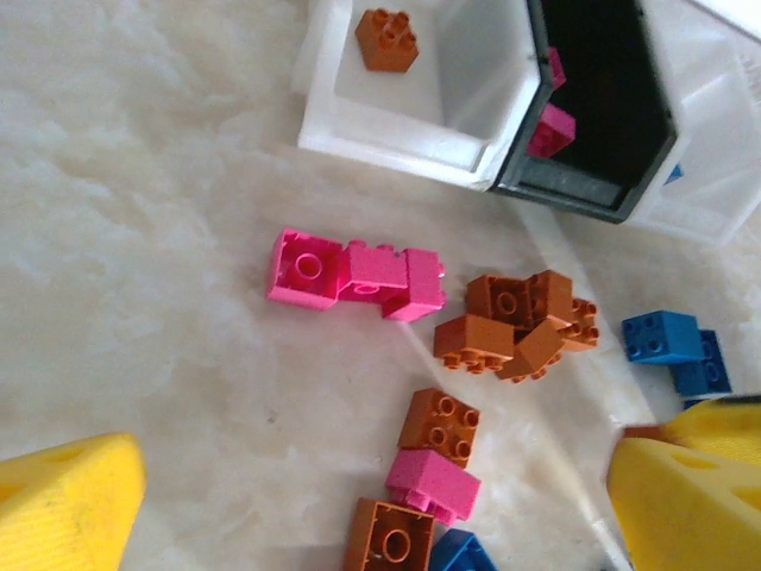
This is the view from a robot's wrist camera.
- From which side of the photo should a sideways-moving cover start so that the orange-brown brick near column 442, row 422 stays visible longer than the blue brick near column 661, row 338, left or right?
- right
- If a box is put right beside the pink brick near column 423, row 482 on its right-hand side in the picture, is it horizontally closer to the blue brick near column 661, row 338 than the pink brick near column 423, row 482 is?
- yes
- If this scene were split into depth-ordered layers for compositing, would the layer for the pink brick near column 423, row 482 sit below the layer for the blue brick near column 661, row 338?
- no
